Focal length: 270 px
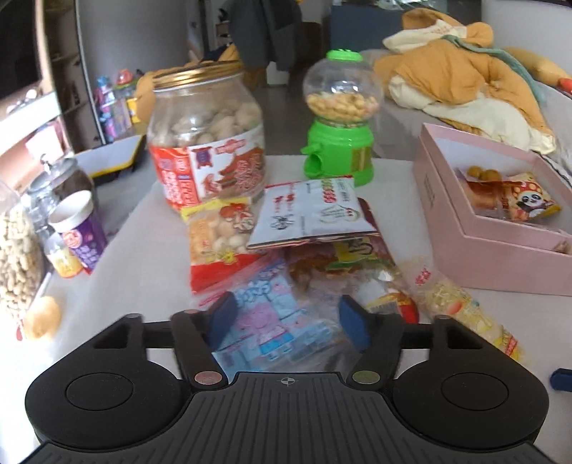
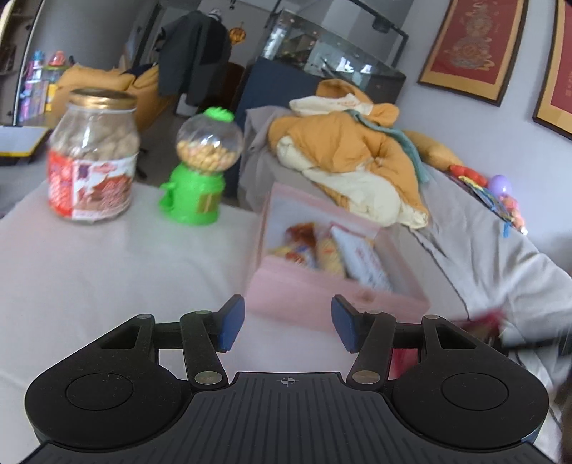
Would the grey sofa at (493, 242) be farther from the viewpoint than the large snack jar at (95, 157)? Yes
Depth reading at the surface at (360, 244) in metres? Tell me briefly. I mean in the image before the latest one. The depth is 0.196 m.
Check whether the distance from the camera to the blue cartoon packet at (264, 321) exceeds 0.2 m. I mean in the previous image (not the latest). No
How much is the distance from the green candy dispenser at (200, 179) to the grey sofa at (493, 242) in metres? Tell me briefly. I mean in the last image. It's about 0.942 m.
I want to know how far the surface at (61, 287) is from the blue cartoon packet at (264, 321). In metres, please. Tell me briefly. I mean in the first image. Straight line: 0.419 m.
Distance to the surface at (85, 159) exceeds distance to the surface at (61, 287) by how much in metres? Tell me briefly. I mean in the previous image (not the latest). 0.311 m behind.
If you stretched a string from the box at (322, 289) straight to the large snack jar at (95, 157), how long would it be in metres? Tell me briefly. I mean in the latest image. Around 0.255 m, point to point.
